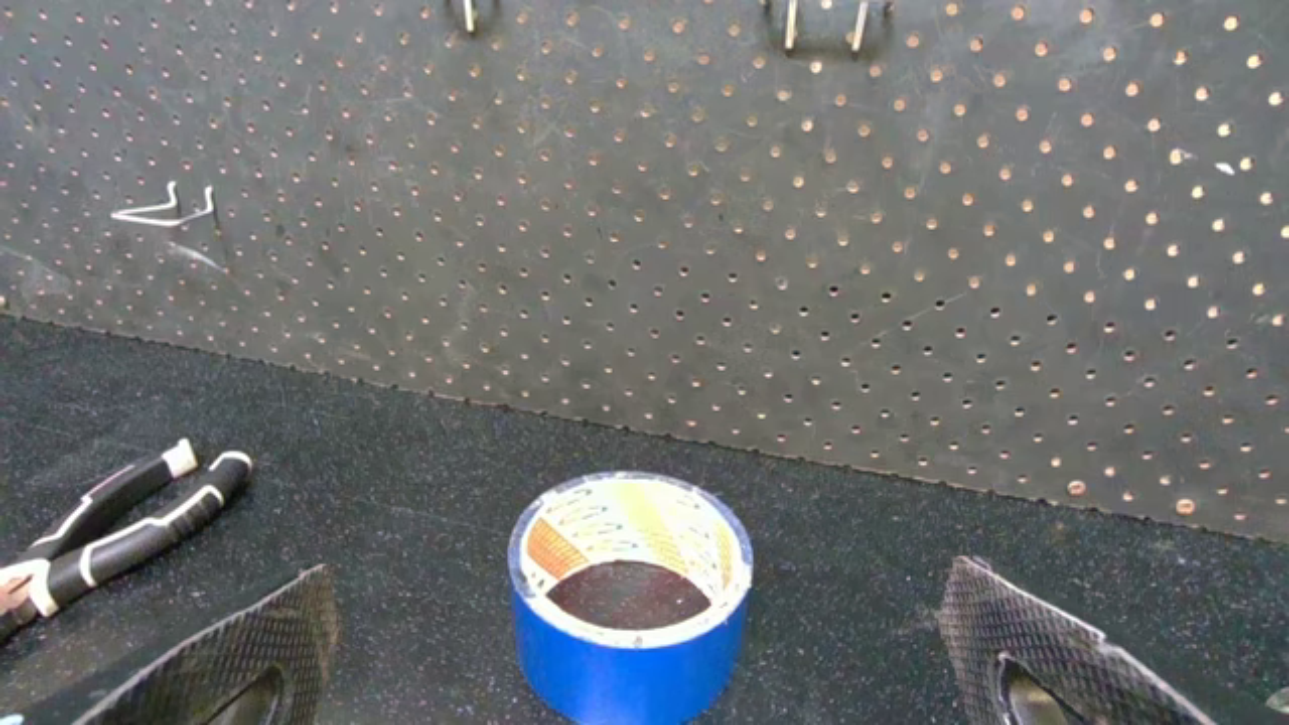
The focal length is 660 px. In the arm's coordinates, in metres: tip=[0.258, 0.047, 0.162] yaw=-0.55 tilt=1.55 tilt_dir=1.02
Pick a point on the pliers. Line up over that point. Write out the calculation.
Pliers: pixel (69, 560)
Spot straight below the gripper: below the picture
Error right in the picture ≈ -0.238 m
Error up in the picture ≈ 0.125 m
Picture right, in the arm's axes = (cos(yaw), sin(yaw)) = (cos(-0.55), sin(-0.55)) = (0.853, -0.523)
Picture up, in the arm's axes = (-sin(yaw), cos(yaw)) = (0.523, 0.853)
Move = error right × picture right + error up × picture up = -0.238 × (0.853, -0.523) + 0.125 × (0.523, 0.853) = (-0.138, 0.231) m
Goal = tip + move = (0.258, 0.047) + (-0.138, 0.231) = (0.120, 0.278) m
Distance to move = √((-0.138)² + 0.231²) = 0.269 m
Lined up before moving (within 0.02 m)? 0.269 ≥ 0.02, so no
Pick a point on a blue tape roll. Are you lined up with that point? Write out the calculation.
Blue tape roll: pixel (615, 675)
Spot straight below the gripper: below the picture
Error right in the picture ≈ -0.004 m
Error up in the picture ≈ 0.070 m
Picture right, in the arm's axes = (cos(yaw), sin(yaw)) = (cos(-0.55), sin(-0.55)) = (0.853, -0.523)
Picture up, in the arm's axes = (-sin(yaw), cos(yaw)) = (0.523, 0.853)
Move = error right × picture right + error up × picture up = -0.004 × (0.853, -0.523) + 0.070 × (0.523, 0.853) = (0.033, 0.062) m
Goal = tip + move = (0.258, 0.047) + (0.033, 0.062) = (0.291, 0.109) m
Distance to move = √(0.033² + 0.062²) = 0.070 m
Lined up (within 0.02 m)? 0.070 ≥ 0.02, so no
